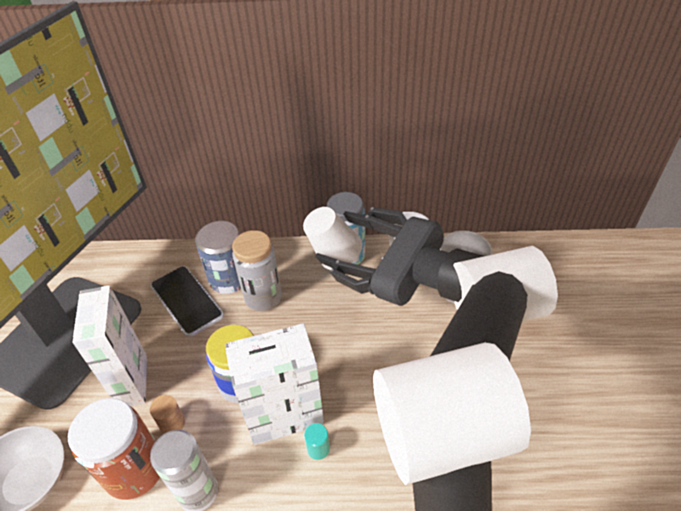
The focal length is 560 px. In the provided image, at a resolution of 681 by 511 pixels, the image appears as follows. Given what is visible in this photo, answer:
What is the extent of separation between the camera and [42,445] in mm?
781

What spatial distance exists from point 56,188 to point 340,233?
1.357ft

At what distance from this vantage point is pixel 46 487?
2.463 feet

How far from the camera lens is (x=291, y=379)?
690mm

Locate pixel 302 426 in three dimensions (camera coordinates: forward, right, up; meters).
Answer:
(0.786, -0.053, -0.239)

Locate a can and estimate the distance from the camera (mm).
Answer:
[185,470], 636 mm

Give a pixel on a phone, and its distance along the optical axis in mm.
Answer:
(186,301), 953 mm

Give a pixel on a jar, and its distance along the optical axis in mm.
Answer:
[257, 270], 862 mm

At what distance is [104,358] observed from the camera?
2.420ft

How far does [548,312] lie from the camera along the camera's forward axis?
66.2cm

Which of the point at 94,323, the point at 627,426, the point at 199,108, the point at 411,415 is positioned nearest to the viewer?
the point at 411,415

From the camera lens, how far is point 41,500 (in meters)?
0.710

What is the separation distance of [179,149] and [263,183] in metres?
0.214

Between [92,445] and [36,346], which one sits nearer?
[92,445]

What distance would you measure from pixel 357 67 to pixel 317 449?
776 mm

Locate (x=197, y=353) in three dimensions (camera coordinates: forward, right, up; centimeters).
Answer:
(89.1, -22.6, -15.5)

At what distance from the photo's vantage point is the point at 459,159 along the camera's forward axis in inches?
52.85

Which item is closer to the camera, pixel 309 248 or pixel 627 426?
pixel 627 426

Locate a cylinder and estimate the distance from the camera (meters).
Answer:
(167, 414), 0.767 meters

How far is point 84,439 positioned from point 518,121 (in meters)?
1.060

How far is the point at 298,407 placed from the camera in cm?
74.5
